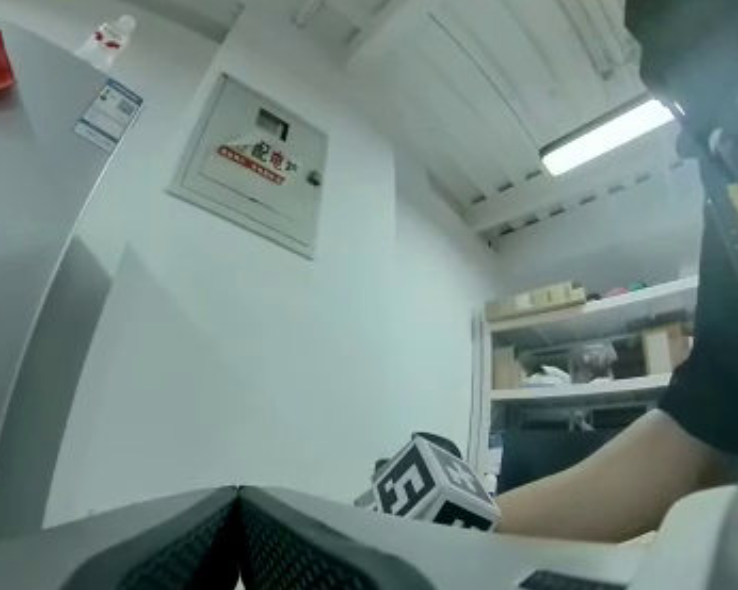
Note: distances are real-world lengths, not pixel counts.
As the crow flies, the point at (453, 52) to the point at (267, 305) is 1.71 m.
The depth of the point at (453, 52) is 1.60 m.
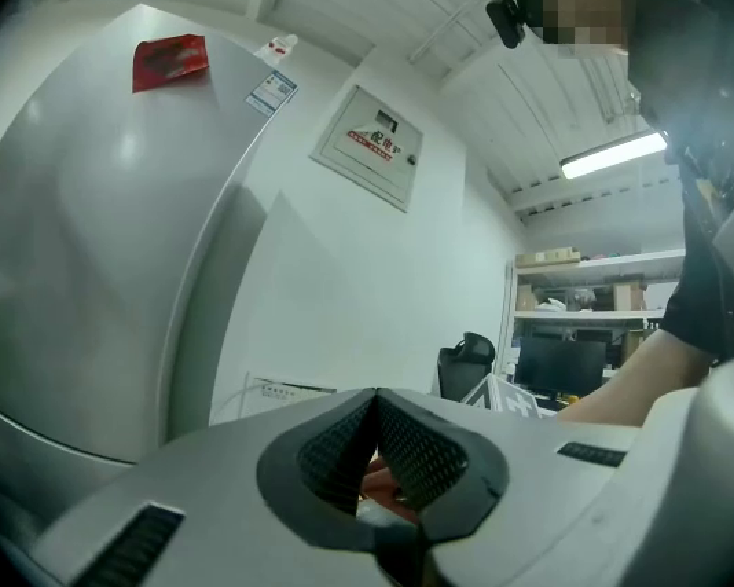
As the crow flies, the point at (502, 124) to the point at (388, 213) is 1.61 m.
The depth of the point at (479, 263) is 1.56 m.
